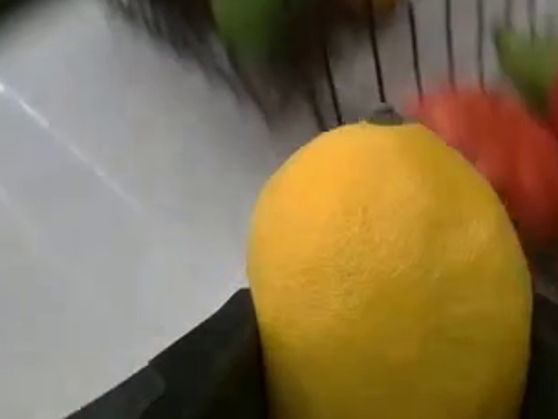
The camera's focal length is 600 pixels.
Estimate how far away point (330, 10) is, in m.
0.336
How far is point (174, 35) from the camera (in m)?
0.356
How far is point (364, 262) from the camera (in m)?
0.082
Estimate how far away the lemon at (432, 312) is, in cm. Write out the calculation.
Physical size ≈ 4.1 cm
Edge pixels: (260, 339), (532, 297)
Size in the image = sqrt((532 - 260)^2 + (339 - 297)^2) = 275 px
Depth = focal length * physical size / size in the image = 600 * 4.1 / 275 = 8.9 cm
